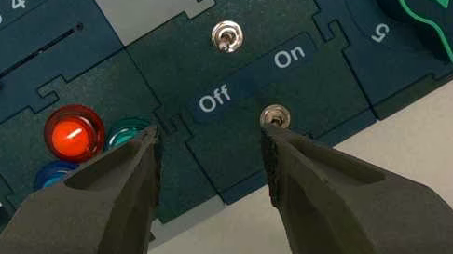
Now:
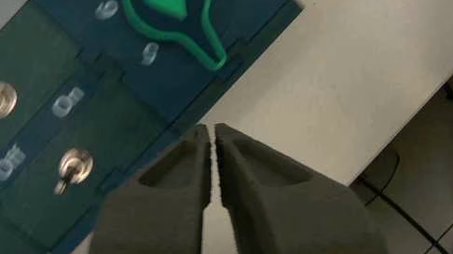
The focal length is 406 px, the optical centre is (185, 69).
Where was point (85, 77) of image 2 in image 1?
[312, 38]
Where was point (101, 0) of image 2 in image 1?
out of view
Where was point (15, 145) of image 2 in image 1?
[224, 85]
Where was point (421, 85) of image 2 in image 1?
out of view
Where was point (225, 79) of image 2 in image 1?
[438, 78]
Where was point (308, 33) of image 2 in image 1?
out of view
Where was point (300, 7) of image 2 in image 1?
out of view
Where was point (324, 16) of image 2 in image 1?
out of view
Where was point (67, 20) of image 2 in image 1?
out of view
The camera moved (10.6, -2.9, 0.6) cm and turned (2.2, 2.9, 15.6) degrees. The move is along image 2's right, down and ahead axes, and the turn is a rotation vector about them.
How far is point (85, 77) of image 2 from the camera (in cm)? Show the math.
Match in image 1: (312, 38)
Lens distortion: small
Without the rotation = (312, 38) rotated by (-2.2, -2.9, -15.6) degrees = (279, 24)
Parallax in x = 279 - 85 = 194 px
Pixels from centre = 279 - 185 = 94 px
Depth = (focal length · move right - pixels from centre · move ahead) / parallax = (406 · 10.6 - 94 · 0.6) / 194 = (4303.6 - 56.4) / 194 = 4247.2 / 194 = 21.9 cm
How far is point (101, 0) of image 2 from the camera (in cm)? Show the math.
Match in image 1: out of view, so can't triangulate
Depth ≈ 21.5 cm
